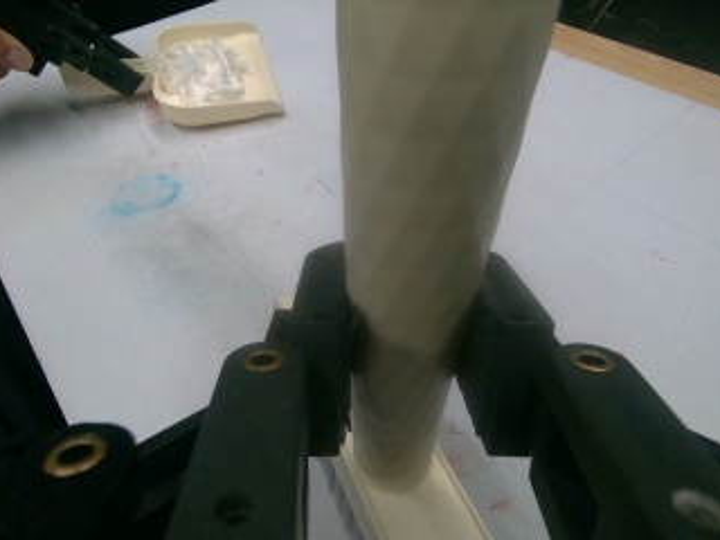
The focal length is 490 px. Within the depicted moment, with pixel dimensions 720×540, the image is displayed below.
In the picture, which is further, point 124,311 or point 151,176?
point 151,176

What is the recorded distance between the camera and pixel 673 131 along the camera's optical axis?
1.235 ft

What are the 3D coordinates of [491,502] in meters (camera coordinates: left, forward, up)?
(-0.054, 0.201, -0.096)

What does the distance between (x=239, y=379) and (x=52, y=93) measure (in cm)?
52.1

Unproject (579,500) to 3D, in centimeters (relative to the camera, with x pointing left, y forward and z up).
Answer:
(-2.9, 6.5, -3.1)

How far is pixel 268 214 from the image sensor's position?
1.101 feet

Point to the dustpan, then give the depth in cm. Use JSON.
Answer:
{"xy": [212, 73], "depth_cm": 42.0}

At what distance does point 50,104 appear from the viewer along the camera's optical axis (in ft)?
1.490

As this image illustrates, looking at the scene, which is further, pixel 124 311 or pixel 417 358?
pixel 124 311

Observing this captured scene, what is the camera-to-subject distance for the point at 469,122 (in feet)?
0.199

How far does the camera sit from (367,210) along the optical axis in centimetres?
7.3

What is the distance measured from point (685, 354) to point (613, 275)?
5.7cm

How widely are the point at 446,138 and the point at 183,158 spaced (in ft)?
1.193

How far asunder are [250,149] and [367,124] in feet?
1.134

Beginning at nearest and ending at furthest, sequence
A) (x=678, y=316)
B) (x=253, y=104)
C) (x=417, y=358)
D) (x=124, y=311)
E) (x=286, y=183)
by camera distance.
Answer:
(x=417, y=358) < (x=678, y=316) < (x=124, y=311) < (x=286, y=183) < (x=253, y=104)

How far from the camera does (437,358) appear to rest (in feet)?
0.296

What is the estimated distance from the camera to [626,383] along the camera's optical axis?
0.065 m

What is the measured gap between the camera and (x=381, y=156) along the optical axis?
0.215 ft
